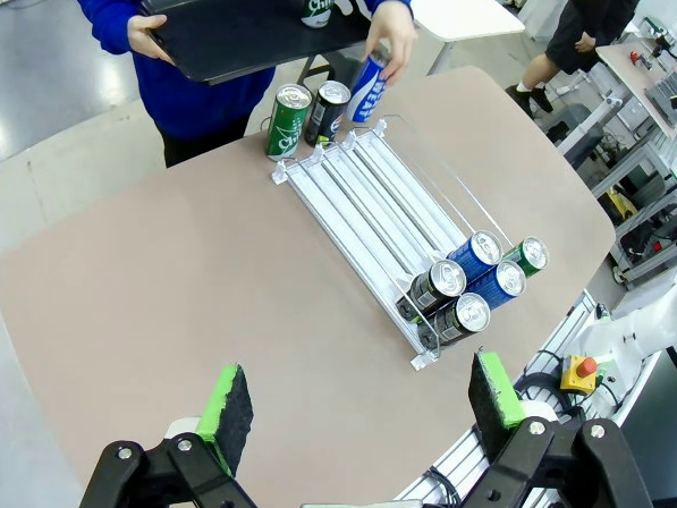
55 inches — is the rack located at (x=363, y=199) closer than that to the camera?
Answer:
yes
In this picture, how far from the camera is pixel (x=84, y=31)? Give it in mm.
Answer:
approx. 1799 millimeters
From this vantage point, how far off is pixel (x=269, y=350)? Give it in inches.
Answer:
approx. 21.1 inches
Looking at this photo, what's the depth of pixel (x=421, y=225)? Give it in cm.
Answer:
approx. 69.0 centimeters
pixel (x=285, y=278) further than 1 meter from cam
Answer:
no
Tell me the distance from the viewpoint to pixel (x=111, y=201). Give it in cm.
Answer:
approx. 55.3 centimeters
